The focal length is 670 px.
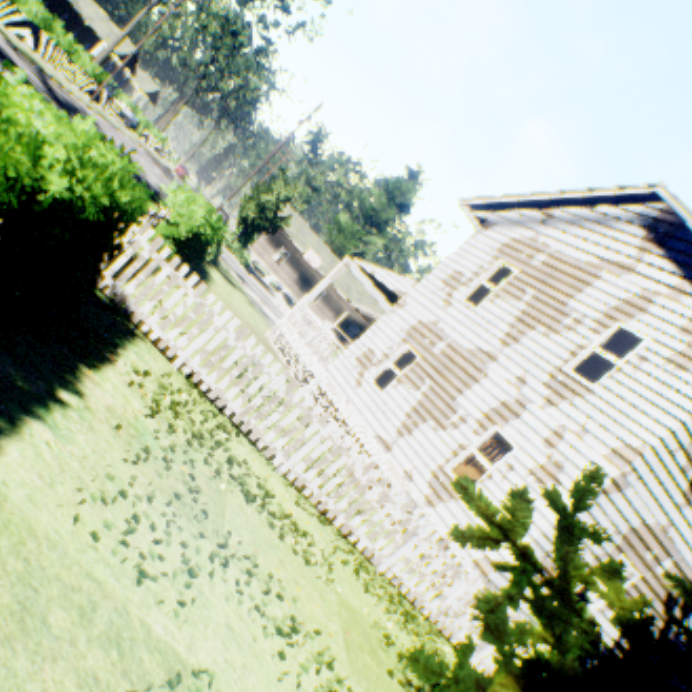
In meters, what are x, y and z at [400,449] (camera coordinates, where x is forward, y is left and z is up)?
(17.74, -1.33, -2.75)

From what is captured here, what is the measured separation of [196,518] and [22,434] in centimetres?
220

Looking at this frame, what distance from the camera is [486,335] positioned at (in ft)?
61.6

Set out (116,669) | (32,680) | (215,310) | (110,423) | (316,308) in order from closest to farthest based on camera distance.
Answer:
(32,680), (116,669), (110,423), (215,310), (316,308)

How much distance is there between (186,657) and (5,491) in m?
1.75

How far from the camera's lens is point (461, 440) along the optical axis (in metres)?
16.7

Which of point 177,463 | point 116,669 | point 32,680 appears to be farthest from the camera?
point 177,463

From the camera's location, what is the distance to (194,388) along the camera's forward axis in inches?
424

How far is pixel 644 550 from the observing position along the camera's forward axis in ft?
49.3

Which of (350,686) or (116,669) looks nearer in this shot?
(116,669)

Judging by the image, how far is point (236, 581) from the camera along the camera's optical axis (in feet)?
20.6

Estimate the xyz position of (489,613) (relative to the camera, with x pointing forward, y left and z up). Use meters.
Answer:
(3.93, -0.81, -1.56)

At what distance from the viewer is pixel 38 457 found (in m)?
4.94

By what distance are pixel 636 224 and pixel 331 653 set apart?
14.8 metres

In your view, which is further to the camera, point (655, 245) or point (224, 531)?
point (655, 245)

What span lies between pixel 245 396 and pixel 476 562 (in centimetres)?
654

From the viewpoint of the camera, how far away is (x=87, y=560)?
4.43 m

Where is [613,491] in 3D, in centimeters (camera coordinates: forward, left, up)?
(1392, -512, -292)

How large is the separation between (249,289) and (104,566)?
34576 millimetres

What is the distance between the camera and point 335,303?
65926mm

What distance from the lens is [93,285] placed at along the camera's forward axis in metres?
10.4

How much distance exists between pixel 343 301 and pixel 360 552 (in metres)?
54.8

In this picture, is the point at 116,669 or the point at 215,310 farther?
the point at 215,310
